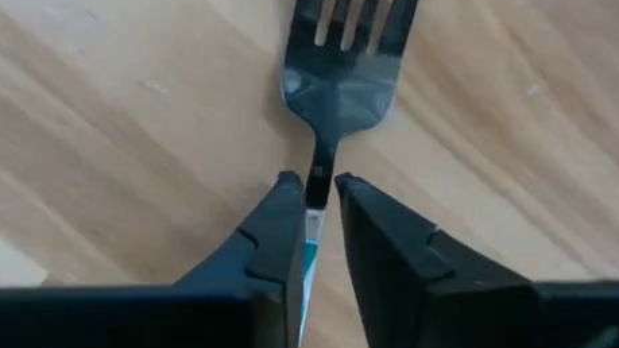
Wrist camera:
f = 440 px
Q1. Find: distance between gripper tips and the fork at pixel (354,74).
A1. 29 millimeters.

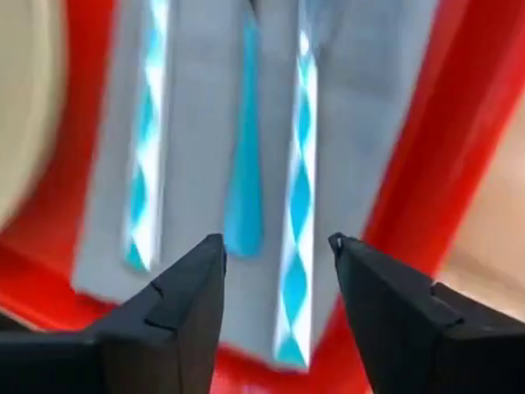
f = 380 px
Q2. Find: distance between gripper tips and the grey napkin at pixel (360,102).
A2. 66 millimeters.

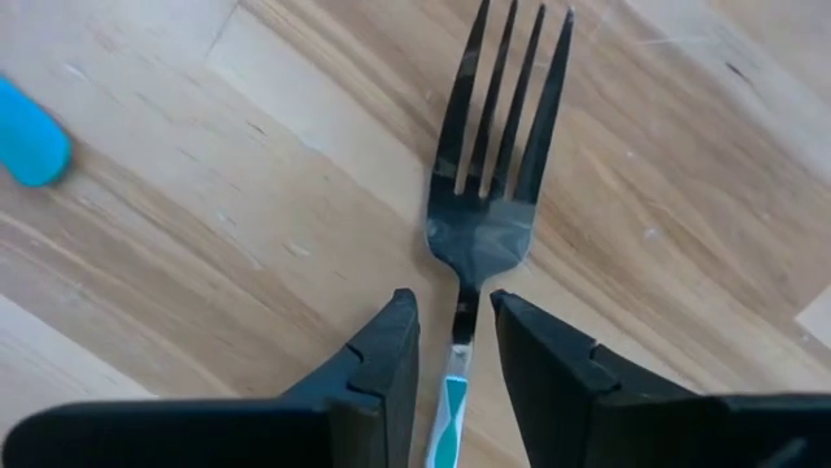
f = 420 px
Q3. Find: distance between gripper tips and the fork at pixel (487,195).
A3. 29 millimeters.

